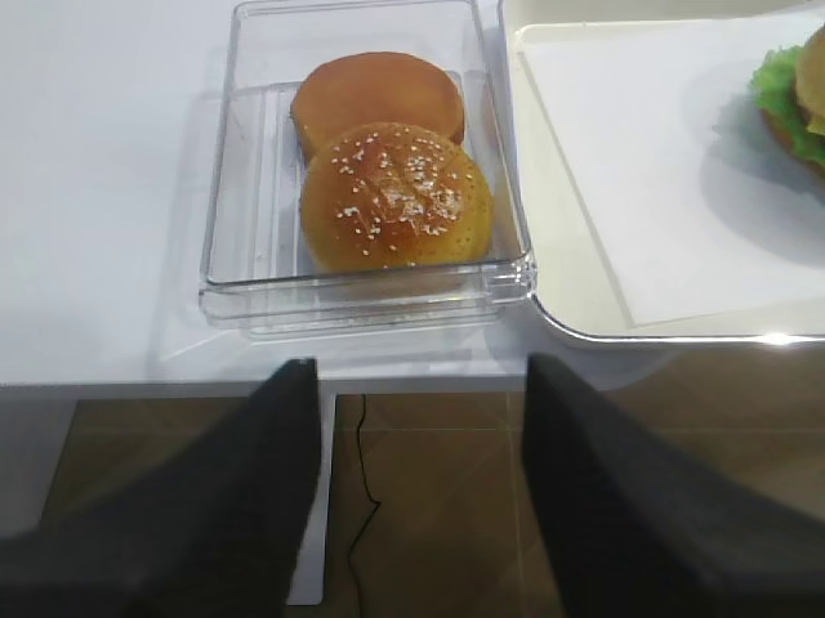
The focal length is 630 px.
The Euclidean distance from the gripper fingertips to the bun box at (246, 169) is 26.0 cm.
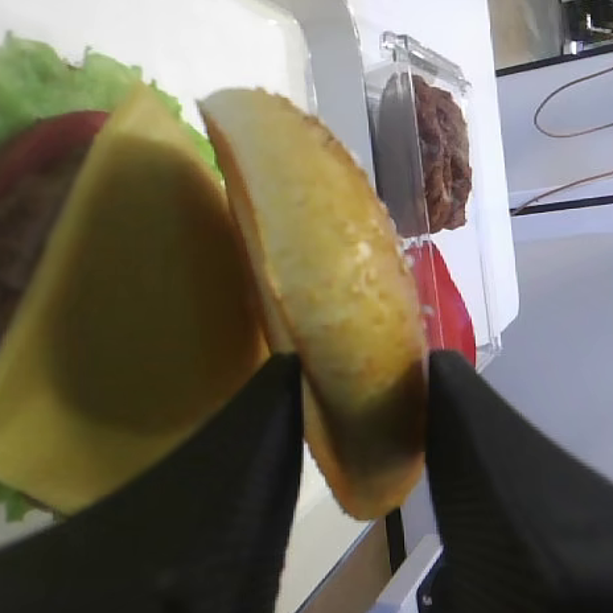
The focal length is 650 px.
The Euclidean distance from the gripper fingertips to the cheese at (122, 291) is 5.7 cm.
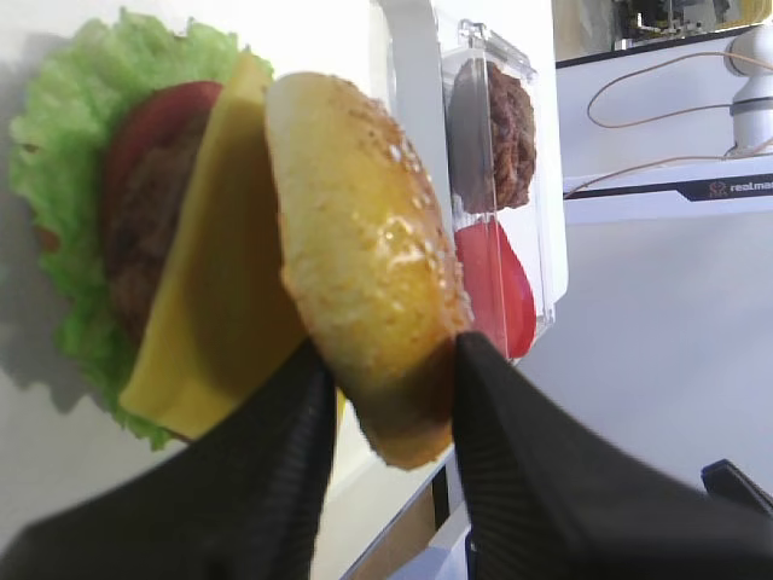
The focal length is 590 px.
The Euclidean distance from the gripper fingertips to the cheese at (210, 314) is 4.1 cm.
